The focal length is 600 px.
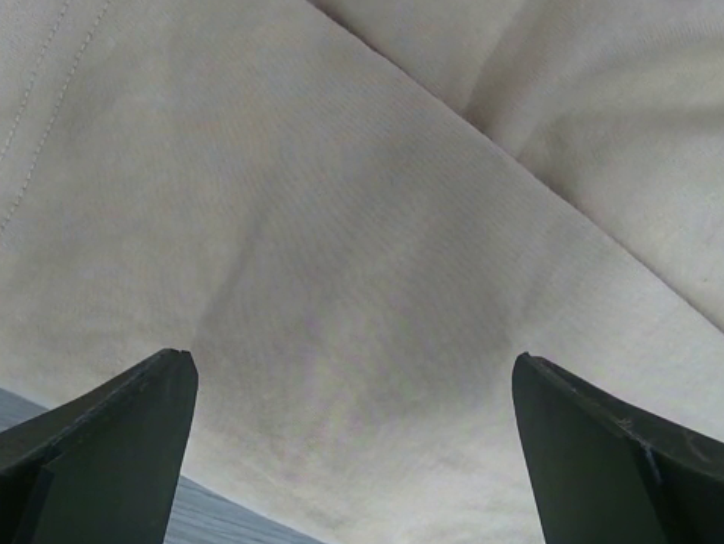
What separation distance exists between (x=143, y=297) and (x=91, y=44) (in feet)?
0.21

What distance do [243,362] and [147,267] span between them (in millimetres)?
37

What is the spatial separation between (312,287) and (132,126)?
0.199 feet

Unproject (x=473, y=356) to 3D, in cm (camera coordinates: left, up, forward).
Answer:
(-3.2, -2.5, 17.1)

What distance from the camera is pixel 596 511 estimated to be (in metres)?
0.10

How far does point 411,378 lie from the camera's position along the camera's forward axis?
0.17m

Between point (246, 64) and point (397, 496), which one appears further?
point (397, 496)

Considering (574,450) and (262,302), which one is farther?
(262,302)

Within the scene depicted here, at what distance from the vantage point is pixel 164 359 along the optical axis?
133 millimetres

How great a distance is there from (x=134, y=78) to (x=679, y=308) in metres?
0.16

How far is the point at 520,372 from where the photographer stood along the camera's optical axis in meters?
0.14

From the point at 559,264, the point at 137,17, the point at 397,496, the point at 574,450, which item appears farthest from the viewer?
the point at 397,496

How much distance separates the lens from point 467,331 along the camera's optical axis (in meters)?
0.17

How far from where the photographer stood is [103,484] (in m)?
0.10

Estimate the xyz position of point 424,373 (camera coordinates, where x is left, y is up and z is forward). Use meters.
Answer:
(-0.018, -0.030, 0.172)

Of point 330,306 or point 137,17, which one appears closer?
point 137,17

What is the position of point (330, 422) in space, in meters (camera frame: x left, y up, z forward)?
(0.009, -0.045, 0.175)

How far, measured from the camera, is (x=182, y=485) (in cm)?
18.2

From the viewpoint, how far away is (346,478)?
0.18 metres

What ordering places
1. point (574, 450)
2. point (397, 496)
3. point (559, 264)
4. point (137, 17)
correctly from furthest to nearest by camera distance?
point (397, 496) > point (559, 264) > point (137, 17) > point (574, 450)

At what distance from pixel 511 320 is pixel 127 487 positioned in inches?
4.25

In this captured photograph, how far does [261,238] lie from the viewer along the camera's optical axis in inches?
6.22
